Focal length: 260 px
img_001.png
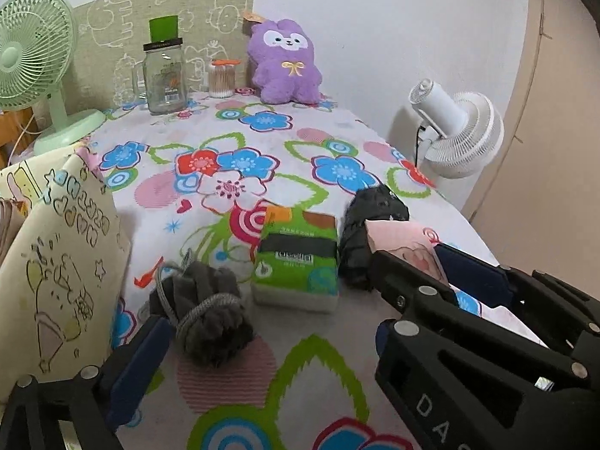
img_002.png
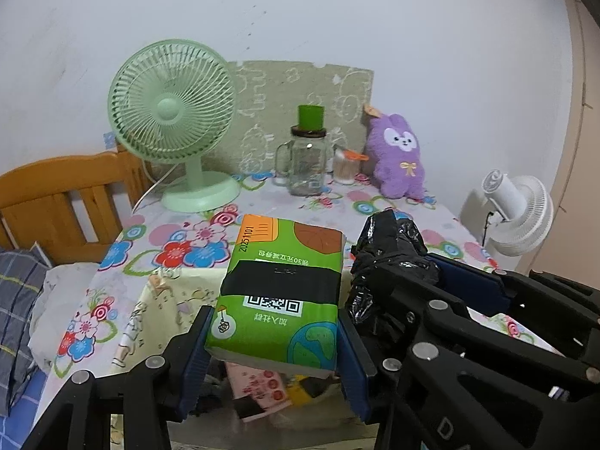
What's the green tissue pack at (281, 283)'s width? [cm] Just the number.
5.1
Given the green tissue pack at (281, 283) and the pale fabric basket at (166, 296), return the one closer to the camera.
green tissue pack
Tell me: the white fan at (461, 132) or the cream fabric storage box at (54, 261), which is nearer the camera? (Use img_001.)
cream fabric storage box
